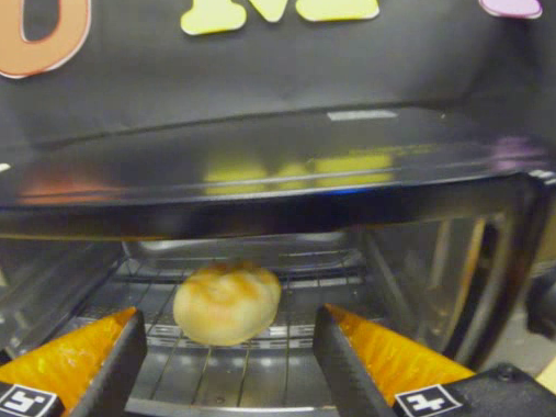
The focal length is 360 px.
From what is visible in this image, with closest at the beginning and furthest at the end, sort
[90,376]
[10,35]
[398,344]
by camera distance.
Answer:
[90,376] → [398,344] → [10,35]

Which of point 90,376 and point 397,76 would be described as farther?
point 397,76

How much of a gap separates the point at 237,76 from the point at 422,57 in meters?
0.33

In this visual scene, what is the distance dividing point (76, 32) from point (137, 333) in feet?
2.06

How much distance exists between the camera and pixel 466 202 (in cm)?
9.6

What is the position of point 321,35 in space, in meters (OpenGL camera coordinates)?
(0.083, 0.322, -0.516)

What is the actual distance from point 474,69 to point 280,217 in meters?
0.63

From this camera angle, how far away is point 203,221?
3.96 inches

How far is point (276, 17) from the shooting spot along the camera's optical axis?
508 millimetres

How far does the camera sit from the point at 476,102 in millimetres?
542

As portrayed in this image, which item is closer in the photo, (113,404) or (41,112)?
(113,404)

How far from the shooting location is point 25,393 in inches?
2.62

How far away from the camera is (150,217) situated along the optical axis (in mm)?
101

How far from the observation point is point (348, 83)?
0.54 meters

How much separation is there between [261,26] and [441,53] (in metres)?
0.32

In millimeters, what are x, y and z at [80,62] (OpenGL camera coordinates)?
(-350, 297, -504)

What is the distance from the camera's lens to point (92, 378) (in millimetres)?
92
